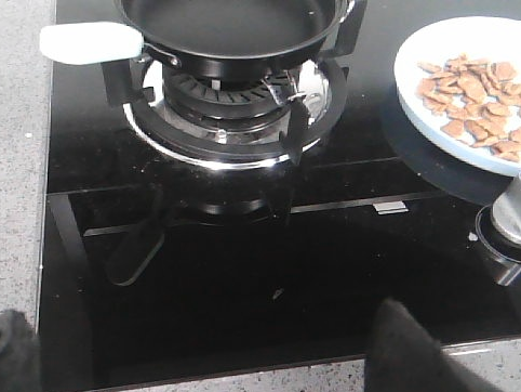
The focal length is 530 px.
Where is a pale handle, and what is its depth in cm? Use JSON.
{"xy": [96, 42], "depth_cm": 29.3}
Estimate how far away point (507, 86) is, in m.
0.45
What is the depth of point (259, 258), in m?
0.35
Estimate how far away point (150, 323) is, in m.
0.32
